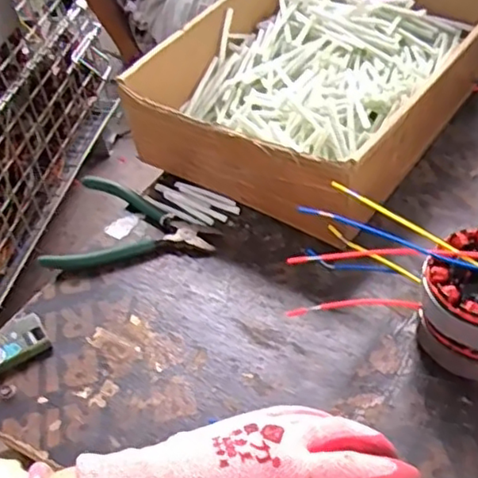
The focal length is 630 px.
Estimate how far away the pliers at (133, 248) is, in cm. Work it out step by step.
Opposite edges: (39, 263), (204, 239)
Real span parallel to the image plane ~ 15.2 cm
Span in pixels = sqrt((204 - 39)**2 + (263 - 239)**2) = 167 px
Distance from the camera = focal length * real span / span in pixels = 630 * 15.2 / 167 = 57.3 cm
